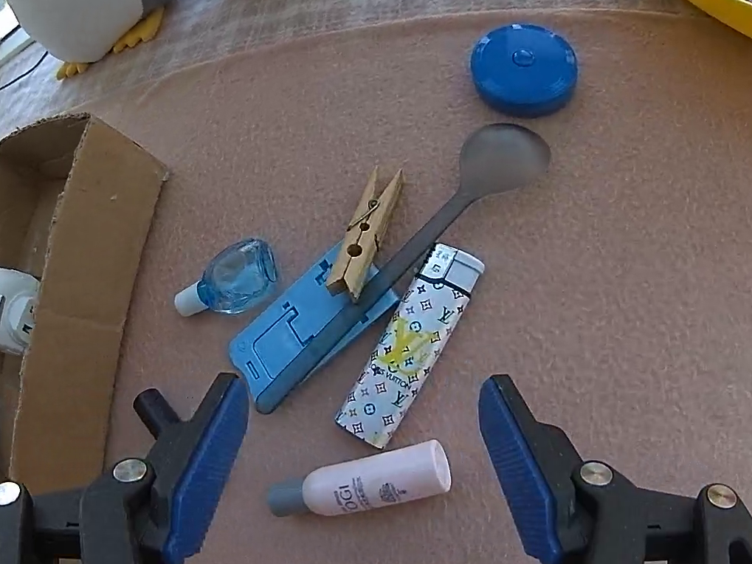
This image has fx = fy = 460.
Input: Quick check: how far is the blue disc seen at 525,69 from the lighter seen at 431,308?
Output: Roughly 11 cm in a straight line.
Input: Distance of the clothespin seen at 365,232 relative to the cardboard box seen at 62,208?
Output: They're about 14 cm apart.
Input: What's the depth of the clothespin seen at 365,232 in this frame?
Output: Estimated at 18 cm.
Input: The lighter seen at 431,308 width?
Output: About 2 cm across.
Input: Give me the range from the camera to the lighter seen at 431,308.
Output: Its depth is about 17 cm.
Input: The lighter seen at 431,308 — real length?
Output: 8 cm, roughly.
